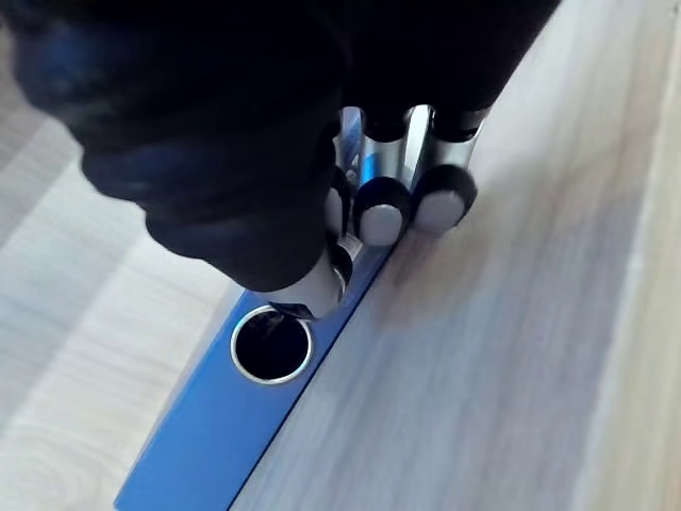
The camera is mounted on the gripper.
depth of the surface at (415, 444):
10 cm
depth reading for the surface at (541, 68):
14 cm
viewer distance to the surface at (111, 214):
34 cm
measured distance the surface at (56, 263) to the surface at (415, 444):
37 cm
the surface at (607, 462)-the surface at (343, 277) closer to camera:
the surface at (607, 462)
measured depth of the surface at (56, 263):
32 cm
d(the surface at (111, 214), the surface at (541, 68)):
38 cm
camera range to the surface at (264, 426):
15 cm
